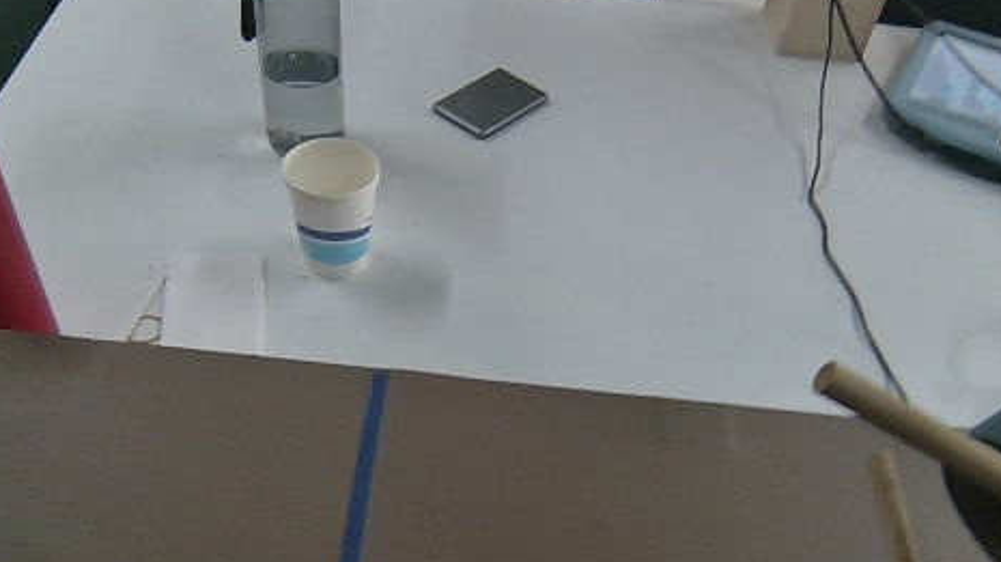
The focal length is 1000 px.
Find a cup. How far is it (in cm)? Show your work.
Position in the image: (332, 171)
Edges: (331, 138), (331, 278)
Apparent size = 278 − 138 = 140 px
Physical size ≈ 9.8 cm
Depth = focal length × physical size ÷ apparent size = 1000 × 9.8 ÷ 140 = 70.0 cm
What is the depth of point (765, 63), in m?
1.005
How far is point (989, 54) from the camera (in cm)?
101.8
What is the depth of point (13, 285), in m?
0.601
